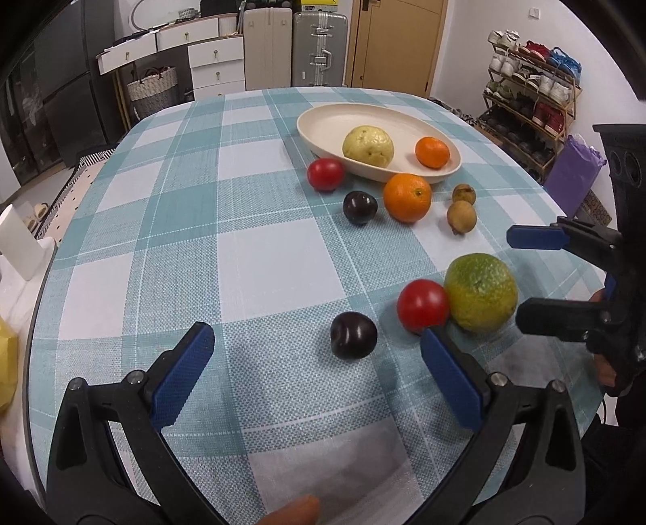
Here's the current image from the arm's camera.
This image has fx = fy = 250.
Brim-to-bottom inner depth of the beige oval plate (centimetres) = 2.5
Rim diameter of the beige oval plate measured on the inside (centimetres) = 19.2
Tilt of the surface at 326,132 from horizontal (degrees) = 11
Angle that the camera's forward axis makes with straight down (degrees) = 37
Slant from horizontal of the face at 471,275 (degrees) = 43
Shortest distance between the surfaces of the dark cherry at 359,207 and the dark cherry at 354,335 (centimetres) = 8.0
